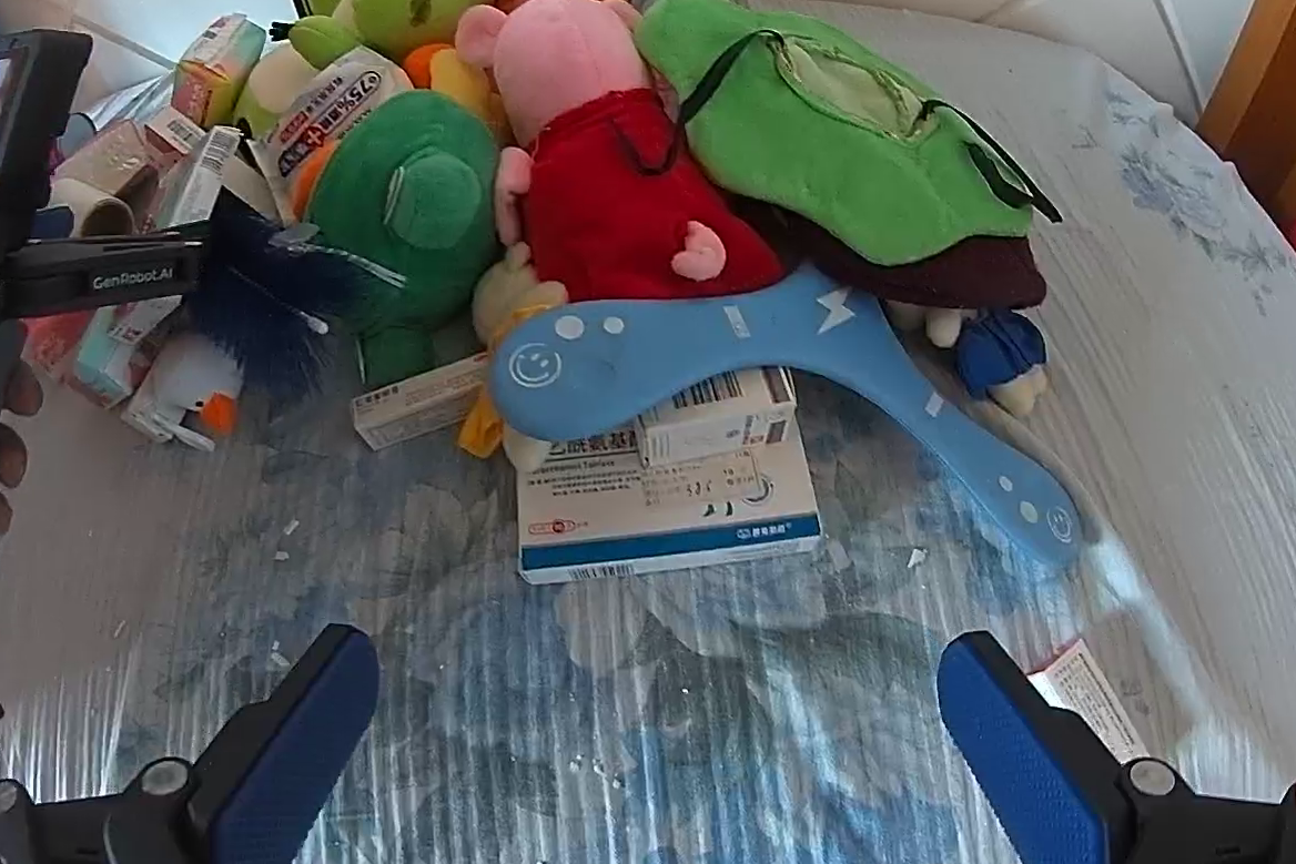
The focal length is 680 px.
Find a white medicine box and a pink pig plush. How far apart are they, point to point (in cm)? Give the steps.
White medicine box: pixel (665, 508), depth ≈ 27.8 cm
Pink pig plush: pixel (587, 131), depth ≈ 27.9 cm
Offset in the image plane ≈ 16.8 cm
Depth offset = 27.9 - 27.8 = 0.1 cm
Straight-line distance = √(offset in the image plane² + depth offset²) = √(16.8² + 0.1²) = 16.8 cm
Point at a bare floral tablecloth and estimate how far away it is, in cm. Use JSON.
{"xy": [609, 852], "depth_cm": 22.7}
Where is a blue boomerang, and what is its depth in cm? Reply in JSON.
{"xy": [709, 364], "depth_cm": 25.8}
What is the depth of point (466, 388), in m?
0.302
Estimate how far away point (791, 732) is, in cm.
24.8
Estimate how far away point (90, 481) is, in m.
0.314
